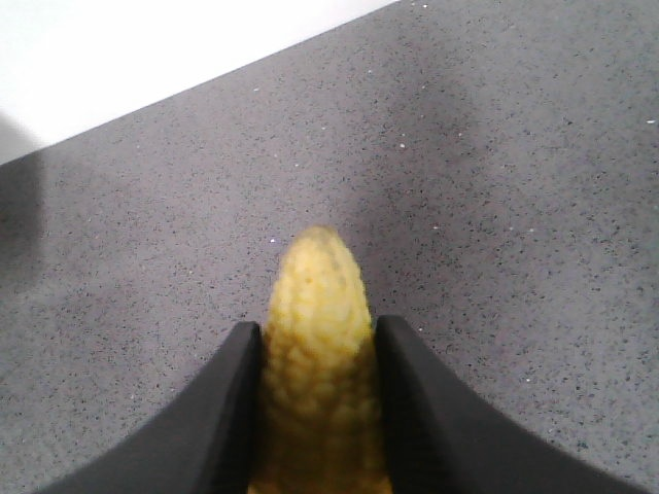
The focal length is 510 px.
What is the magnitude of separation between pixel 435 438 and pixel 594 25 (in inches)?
17.46

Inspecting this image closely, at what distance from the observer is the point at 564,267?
35.8 cm

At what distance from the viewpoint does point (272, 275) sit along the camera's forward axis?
43.0 centimetres

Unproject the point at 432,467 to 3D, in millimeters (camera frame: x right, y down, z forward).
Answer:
(15, 33, 69)

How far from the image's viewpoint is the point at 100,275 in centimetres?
49.1

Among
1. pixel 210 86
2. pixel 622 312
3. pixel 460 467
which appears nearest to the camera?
pixel 460 467

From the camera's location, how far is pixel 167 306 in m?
0.454

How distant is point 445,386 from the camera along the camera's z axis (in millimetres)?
86

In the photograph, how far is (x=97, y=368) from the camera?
45.3 centimetres

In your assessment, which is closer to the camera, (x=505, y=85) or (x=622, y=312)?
(x=622, y=312)

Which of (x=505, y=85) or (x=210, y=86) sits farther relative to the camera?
(x=210, y=86)

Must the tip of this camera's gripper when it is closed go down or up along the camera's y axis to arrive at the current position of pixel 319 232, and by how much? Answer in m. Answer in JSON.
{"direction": "up", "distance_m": 0.028}

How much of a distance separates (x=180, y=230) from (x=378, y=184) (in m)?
0.192

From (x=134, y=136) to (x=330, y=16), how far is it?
23.8cm

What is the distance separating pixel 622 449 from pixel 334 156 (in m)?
0.296

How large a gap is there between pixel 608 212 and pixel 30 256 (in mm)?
530

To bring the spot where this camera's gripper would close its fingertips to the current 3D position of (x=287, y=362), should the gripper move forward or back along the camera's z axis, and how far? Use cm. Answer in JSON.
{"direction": "back", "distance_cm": 1.9}

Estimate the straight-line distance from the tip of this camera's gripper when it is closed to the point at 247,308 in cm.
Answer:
31.6

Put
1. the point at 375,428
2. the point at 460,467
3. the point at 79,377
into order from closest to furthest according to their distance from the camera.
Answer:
the point at 460,467 < the point at 375,428 < the point at 79,377

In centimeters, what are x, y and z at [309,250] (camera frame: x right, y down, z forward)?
(-0.2, 0.6, 10.9)

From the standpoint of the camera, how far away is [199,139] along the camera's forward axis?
1.681ft

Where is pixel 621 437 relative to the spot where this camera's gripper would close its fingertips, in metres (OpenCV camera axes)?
(0.183, 0.102, 0.192)

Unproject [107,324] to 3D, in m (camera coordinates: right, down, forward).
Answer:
(-0.195, 0.094, 0.468)

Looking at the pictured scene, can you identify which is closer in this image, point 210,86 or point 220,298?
point 220,298

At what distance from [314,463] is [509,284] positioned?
0.985ft

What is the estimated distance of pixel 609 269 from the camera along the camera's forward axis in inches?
13.71

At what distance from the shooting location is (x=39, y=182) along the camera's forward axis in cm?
56.5
